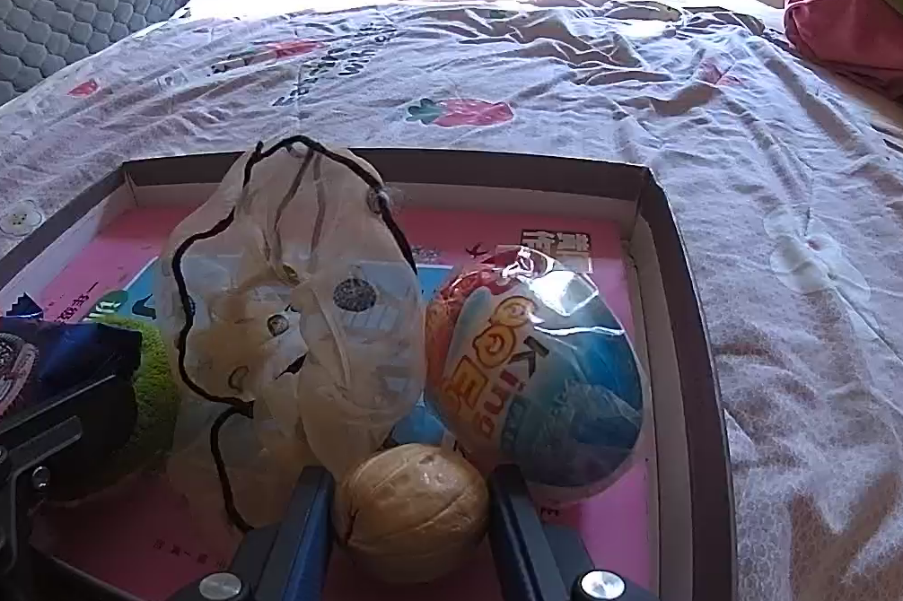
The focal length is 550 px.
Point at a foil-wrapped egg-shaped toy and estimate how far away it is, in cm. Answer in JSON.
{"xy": [537, 377], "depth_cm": 11.5}
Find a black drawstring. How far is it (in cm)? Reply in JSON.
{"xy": [183, 328], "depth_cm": 13.9}
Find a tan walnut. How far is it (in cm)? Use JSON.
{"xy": [409, 516], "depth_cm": 10.1}
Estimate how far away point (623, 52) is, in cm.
47.3
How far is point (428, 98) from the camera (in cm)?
39.0
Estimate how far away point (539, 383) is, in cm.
11.5
